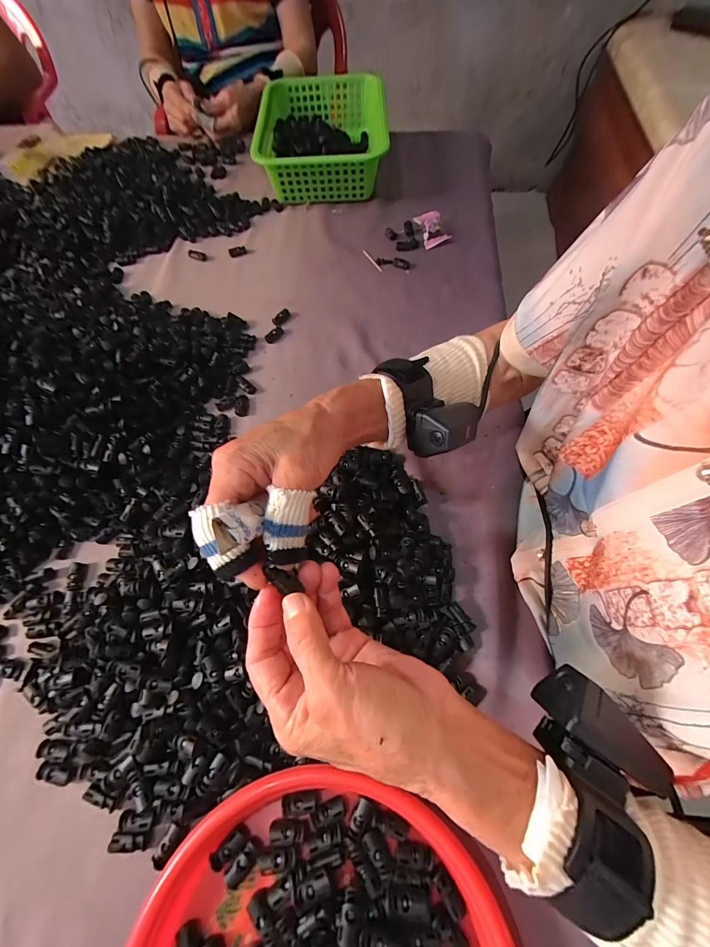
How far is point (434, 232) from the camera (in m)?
0.561
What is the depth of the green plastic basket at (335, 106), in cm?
64.3
